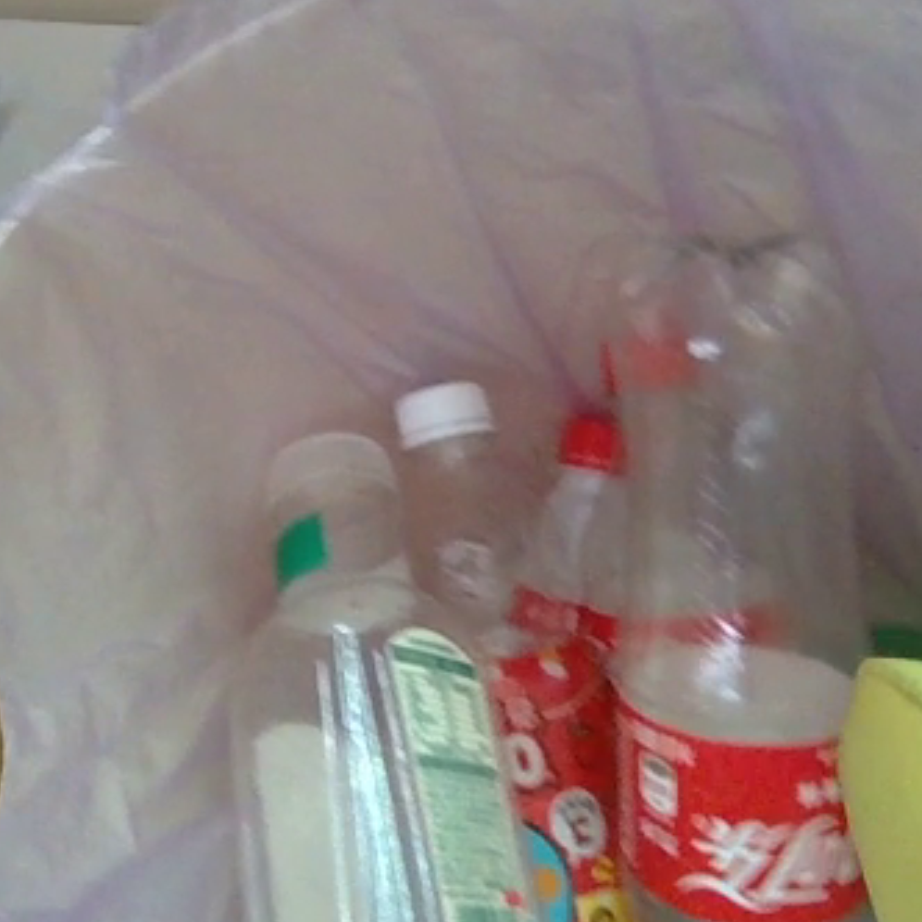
> Which lies at a smaller distance from the gripper's fingertips, the white cap at pixel [445, 409] or the bottle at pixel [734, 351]?
A. the bottle
B. the white cap
A.
> Taking the bin at pixel [345, 187] as the reference point, is the bottle to the right or to the left in the picture?
A. right
B. left
A.
> In the image, going from the bin at pixel [345, 187] to the white cap at pixel [445, 409], is the direction up or down?
A. down
B. up
A.
